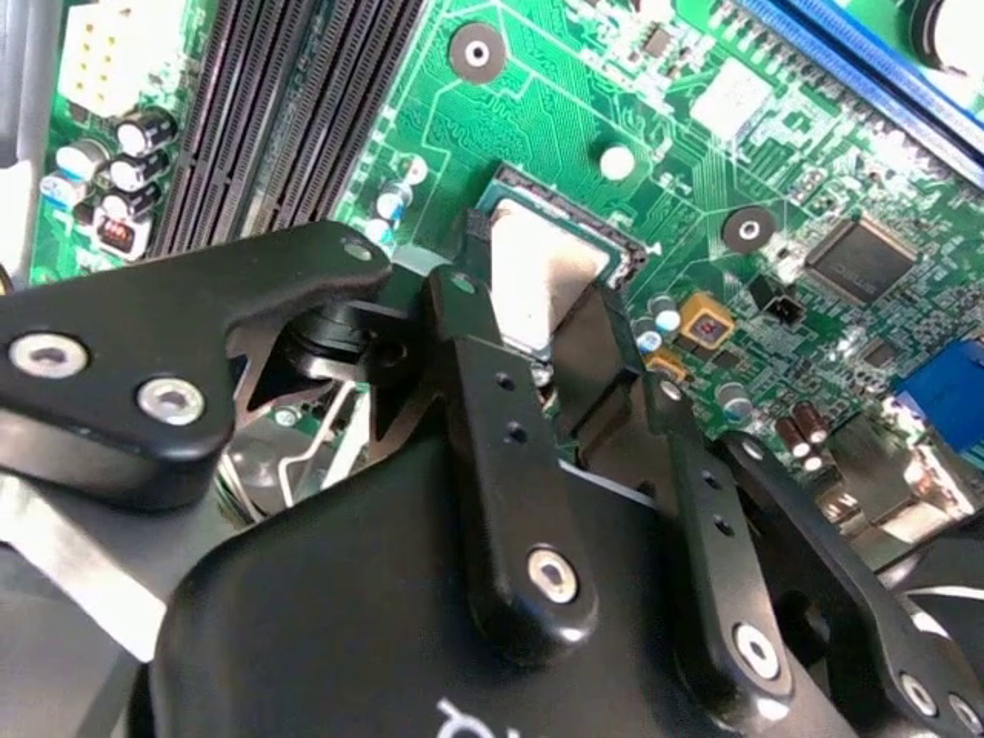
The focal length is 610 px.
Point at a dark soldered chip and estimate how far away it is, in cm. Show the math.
Pixel: (858, 260)
Endpoints: (837, 292), (883, 231)
Size in pixels = √((883 - 837)² + (292 - 231)²) = 76 px
Physical size ≈ 1.7 cm
Depth = focal length × physical size / size in pixels = 610 × 1.7 / 76 = 13.6 cm
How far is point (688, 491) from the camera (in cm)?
9.3
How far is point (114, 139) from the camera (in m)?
0.144
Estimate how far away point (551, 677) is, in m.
0.064
